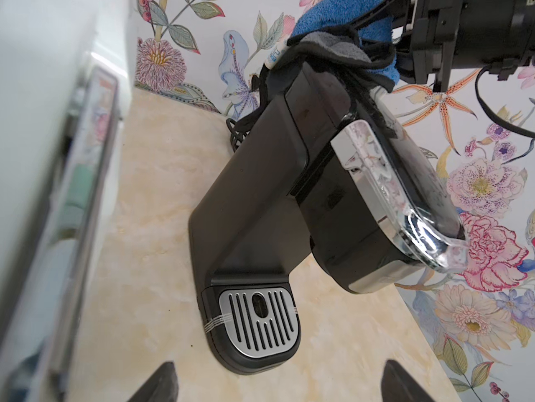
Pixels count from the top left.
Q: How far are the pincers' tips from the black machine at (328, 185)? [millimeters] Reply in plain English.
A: The straight-line distance between the gripper tips and the black machine at (328, 185) is 134 mm.
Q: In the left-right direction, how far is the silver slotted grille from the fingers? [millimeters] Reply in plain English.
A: Lining my fingers up with the silver slotted grille takes a sideways move of 21 mm left.
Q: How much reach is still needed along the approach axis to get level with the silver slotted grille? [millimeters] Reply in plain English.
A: In the gripper's forward direction, the gap from the tips to the silver slotted grille measures 151 mm.
